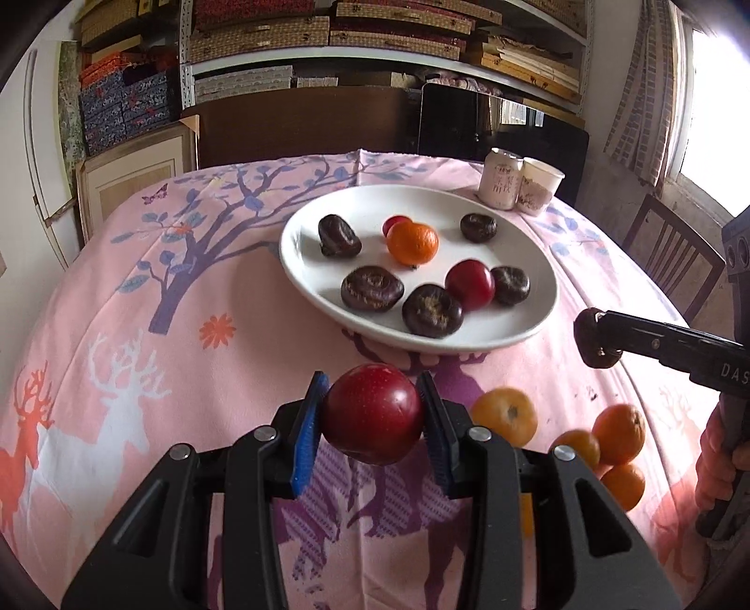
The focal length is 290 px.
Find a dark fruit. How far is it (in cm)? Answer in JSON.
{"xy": [431, 312], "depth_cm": 18.9}
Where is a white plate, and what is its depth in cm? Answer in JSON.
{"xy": [493, 327], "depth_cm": 21.1}
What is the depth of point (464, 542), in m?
0.109
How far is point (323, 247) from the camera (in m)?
0.253
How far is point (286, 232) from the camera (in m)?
0.235
